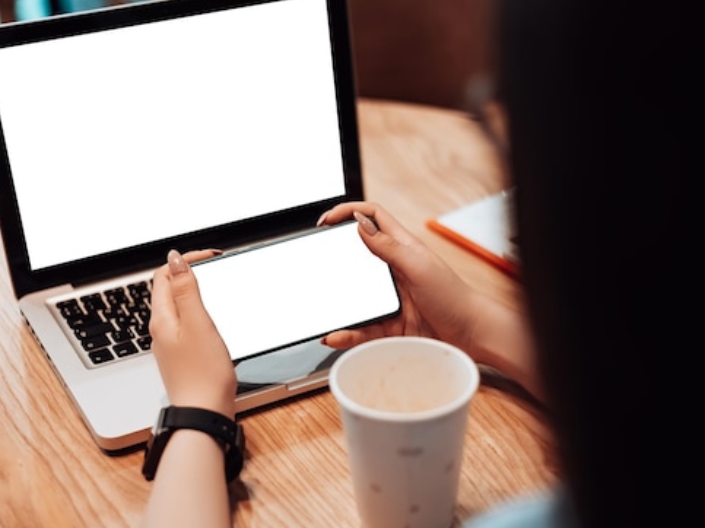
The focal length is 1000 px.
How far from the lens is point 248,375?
2.79 ft

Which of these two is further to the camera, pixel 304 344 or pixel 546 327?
pixel 304 344

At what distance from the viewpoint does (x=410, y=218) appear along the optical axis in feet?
3.72

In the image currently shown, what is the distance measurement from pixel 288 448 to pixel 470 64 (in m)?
0.97

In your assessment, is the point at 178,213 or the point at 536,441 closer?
the point at 536,441

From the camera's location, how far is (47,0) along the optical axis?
3435 mm

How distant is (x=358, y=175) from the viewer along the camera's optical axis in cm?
104

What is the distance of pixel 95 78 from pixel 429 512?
509mm

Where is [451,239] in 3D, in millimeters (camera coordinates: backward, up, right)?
(-1084, 26, 107)

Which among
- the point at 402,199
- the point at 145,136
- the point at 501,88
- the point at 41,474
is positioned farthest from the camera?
the point at 402,199

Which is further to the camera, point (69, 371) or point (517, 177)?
point (69, 371)

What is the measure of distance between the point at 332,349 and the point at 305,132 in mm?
242

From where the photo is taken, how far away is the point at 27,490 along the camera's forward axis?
76 centimetres

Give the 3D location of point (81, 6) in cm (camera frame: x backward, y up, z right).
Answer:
(-351, 90, -94)

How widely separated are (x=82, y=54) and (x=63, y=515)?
41cm

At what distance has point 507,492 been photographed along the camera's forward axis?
2.44 feet

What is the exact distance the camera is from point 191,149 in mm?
975

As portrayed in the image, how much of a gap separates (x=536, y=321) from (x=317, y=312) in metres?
0.49

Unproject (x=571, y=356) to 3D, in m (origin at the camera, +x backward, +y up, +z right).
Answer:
(-0.37, -0.03, 0.08)

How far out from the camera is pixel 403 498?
2.15 ft

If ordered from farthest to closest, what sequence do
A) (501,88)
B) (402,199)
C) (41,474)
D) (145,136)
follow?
1. (402,199)
2. (145,136)
3. (41,474)
4. (501,88)

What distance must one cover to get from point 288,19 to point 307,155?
134 mm

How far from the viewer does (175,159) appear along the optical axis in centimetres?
97
